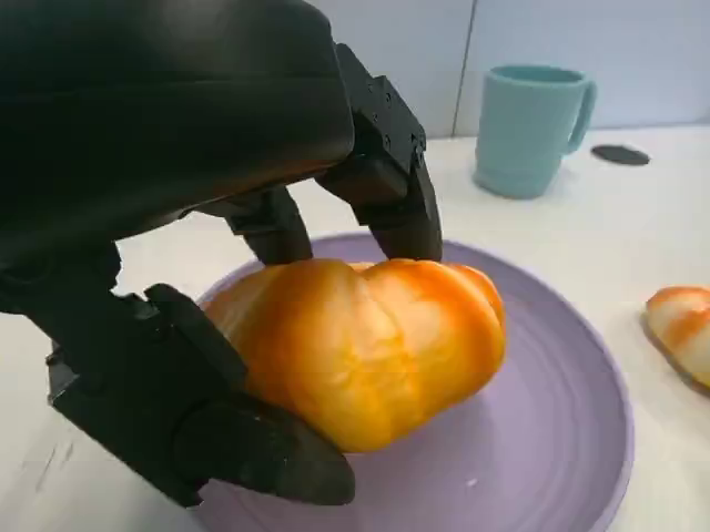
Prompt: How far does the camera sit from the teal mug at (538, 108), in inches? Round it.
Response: 13in

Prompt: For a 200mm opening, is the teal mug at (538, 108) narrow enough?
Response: yes

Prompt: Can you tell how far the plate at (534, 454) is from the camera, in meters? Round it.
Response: 0.18m

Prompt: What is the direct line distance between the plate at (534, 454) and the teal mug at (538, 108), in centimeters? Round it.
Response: 25cm

